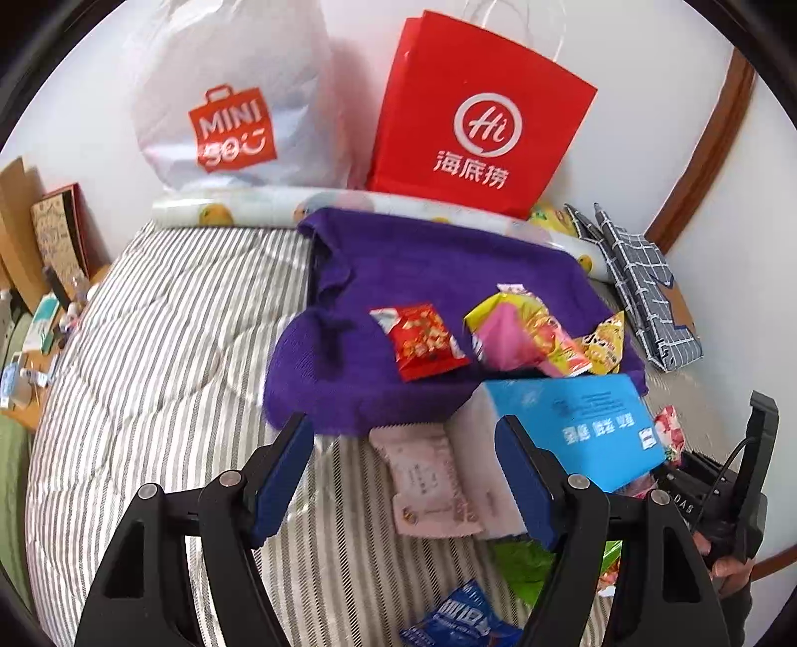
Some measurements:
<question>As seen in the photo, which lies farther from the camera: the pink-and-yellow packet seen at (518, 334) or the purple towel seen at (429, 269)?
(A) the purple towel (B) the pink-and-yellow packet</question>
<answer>A</answer>
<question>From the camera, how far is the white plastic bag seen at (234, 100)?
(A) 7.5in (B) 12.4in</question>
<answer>A</answer>
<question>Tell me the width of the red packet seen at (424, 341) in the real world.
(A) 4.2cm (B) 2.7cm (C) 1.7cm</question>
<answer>A</answer>
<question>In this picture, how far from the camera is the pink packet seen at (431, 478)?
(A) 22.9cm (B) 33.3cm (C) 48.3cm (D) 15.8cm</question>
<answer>D</answer>
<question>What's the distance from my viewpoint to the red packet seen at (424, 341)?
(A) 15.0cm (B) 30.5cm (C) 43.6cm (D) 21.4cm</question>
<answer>D</answer>
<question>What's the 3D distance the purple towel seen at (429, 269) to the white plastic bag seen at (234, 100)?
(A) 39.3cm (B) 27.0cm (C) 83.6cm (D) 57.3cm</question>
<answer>B</answer>
